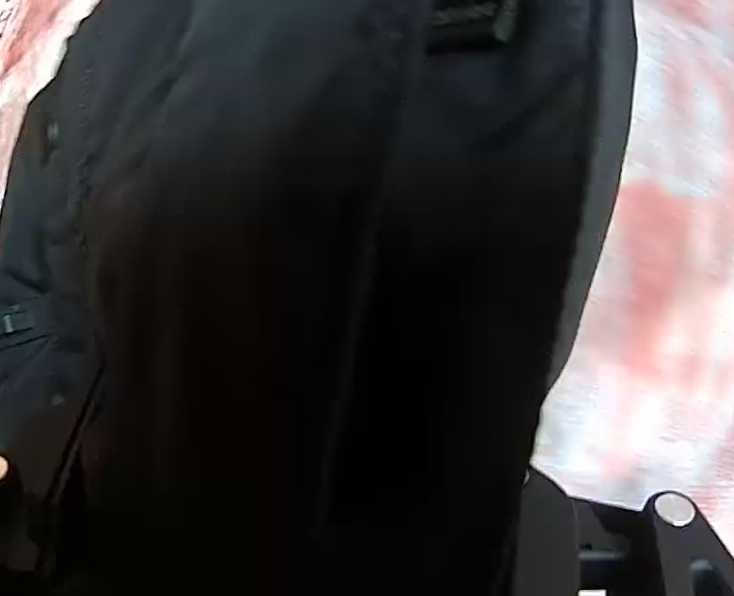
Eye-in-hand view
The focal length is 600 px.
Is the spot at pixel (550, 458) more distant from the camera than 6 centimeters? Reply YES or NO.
YES
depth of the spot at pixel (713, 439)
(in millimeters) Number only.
121
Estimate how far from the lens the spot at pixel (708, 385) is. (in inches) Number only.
4.9
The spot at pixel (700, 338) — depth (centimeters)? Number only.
12.6
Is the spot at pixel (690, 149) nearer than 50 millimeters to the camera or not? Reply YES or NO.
NO
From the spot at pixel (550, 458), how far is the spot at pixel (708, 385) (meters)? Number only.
0.047
